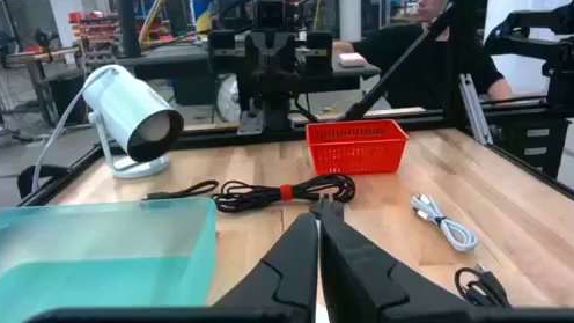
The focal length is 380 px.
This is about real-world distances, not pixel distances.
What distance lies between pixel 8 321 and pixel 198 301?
16.9 cm

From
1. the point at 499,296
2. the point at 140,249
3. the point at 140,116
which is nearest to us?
the point at 499,296

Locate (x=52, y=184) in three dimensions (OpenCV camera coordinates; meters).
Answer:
(-0.372, 0.037, 0.587)

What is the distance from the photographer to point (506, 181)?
0.525 m

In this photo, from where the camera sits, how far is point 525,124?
775 millimetres

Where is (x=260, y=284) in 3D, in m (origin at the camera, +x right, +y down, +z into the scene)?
(-0.005, 0.021, 0.065)

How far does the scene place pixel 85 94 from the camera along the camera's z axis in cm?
61.5

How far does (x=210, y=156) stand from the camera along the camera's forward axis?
0.691 meters

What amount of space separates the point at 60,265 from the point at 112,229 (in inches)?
2.79

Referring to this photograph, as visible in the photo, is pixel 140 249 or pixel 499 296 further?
pixel 140 249

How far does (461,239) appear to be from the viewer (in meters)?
0.387

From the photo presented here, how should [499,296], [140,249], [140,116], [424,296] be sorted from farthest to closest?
1. [140,116]
2. [140,249]
3. [499,296]
4. [424,296]

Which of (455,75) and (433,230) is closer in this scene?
(433,230)

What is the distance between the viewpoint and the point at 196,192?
0.553 metres

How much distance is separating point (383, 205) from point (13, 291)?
420mm

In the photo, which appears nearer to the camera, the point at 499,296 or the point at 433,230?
the point at 499,296

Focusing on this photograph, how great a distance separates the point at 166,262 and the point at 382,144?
0.341 meters

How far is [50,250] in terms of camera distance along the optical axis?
41.2cm

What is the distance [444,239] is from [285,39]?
0.341 metres

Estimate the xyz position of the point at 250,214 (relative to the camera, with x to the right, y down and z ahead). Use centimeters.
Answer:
(-4.7, 6.9, 48.5)

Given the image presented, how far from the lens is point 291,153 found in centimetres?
68.2

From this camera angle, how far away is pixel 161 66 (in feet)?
3.365

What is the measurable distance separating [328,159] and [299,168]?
2.64 inches
